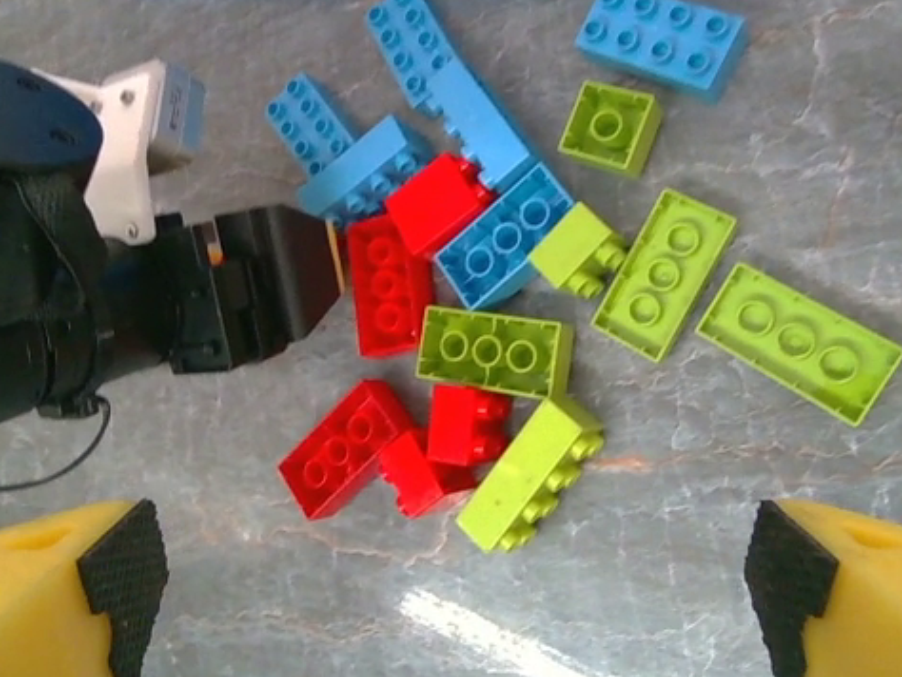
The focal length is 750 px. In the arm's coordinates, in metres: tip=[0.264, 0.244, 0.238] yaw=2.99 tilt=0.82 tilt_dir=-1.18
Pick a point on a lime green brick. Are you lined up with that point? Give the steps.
Lime green brick: at (813, 350)
Where the gripper would land, going straight down: (736, 457)
Error right in the image ≈ 0.032 m
Error up in the image ≈ 0.038 m
Image right, in the arm's axes = (cos(yaw), sin(yaw)) = (cos(2.99), sin(2.99)) = (-0.989, 0.151)
Image up, in the arm's axes = (-sin(yaw), cos(yaw)) = (-0.151, -0.989)
Move = error right * image right + error up * image up = 0.032 * (-0.989, 0.151) + 0.038 * (-0.151, -0.989) = (-0.037, -0.033) m
New position = tip + move = (0.264, 0.244) + (-0.037, -0.033) = (0.227, 0.211) m
Distance to move = sqrt((-0.037)^2 + (-0.033)^2) = 0.050 m
Lined up (within 0.02 m)? 0.050 >= 0.02, so no
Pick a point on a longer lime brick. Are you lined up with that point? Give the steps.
Longer lime brick: at (516, 493)
Where the gripper would land, going straight down: (736, 457)
Error right in the image ≈ -0.078 m
Error up in the image ≈ -0.014 m
Image right, in the arm's axes = (cos(yaw), sin(yaw)) = (cos(2.99), sin(2.99)) = (-0.989, 0.151)
Image up, in the arm's axes = (-sin(yaw), cos(yaw)) = (-0.151, -0.989)
Move = error right * image right + error up * image up = -0.078 * (-0.989, 0.151) + (-0.014) * (-0.151, -0.989) = (0.079, 0.002) m
New position = tip + move = (0.264, 0.244) + (0.079, 0.002) = (0.343, 0.246) m
Distance to move = sqrt(0.079^2 + 0.002^2) = 0.079 m
Lined up (within 0.02 m)? 0.079 >= 0.02, so no
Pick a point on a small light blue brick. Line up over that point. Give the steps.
Small light blue brick: at (644, 33)
Where the gripper would land, going straight down: (736, 457)
Error right in the image ≈ -0.018 m
Error up in the image ≈ 0.172 m
Image right, in the arm's axes = (cos(yaw), sin(yaw)) = (cos(2.99), sin(2.99)) = (-0.989, 0.151)
Image up, in the arm's axes = (-sin(yaw), cos(yaw)) = (-0.151, -0.989)
Move = error right * image right + error up * image up = -0.018 * (-0.989, 0.151) + 0.172 * (-0.151, -0.989) = (-0.008, -0.173) m
New position = tip + move = (0.264, 0.244) + (-0.008, -0.173) = (0.256, 0.071) m
Distance to move = sqrt((-0.008)^2 + (-0.173)^2) = 0.173 m
Lined up before the move (within 0.02 m)? 0.173 >= 0.02, so no
